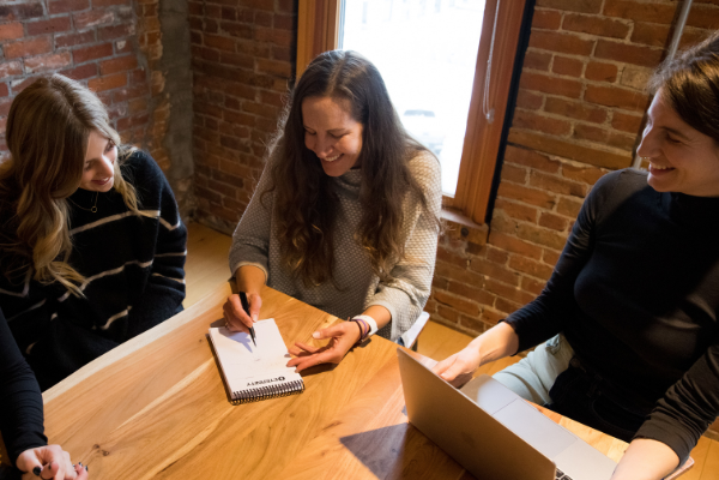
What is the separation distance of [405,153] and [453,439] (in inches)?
34.0

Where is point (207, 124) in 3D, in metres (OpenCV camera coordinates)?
(-0.88, -0.67, 3.18)

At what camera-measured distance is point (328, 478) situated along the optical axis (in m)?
1.00

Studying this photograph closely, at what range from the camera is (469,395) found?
1161mm

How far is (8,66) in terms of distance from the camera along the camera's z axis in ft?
7.27

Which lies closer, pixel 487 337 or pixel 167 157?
pixel 487 337

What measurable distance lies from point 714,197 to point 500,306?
1.38 meters

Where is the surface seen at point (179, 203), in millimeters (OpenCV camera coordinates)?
(-1090, -221, 3322)

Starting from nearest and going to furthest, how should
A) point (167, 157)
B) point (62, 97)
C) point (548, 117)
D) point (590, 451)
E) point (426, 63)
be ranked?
1. point (590, 451)
2. point (62, 97)
3. point (548, 117)
4. point (426, 63)
5. point (167, 157)

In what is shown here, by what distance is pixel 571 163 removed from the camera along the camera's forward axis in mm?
2152

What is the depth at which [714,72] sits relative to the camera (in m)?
1.09

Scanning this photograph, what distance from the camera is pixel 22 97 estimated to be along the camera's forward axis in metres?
1.35

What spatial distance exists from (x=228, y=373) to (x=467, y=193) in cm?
159

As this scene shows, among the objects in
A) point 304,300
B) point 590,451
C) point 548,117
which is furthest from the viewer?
point 548,117

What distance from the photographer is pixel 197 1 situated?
291 cm

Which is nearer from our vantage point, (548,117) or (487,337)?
(487,337)

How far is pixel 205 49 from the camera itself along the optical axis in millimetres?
2996

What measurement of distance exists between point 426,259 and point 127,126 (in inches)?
77.3

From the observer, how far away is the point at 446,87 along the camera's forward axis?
98.8 inches

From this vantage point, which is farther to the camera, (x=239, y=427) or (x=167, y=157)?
(x=167, y=157)

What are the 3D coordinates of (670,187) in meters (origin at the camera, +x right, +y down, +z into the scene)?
(0.69, -0.11, 1.21)

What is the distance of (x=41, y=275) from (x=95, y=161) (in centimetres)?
33

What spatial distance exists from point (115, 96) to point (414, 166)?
1822 millimetres
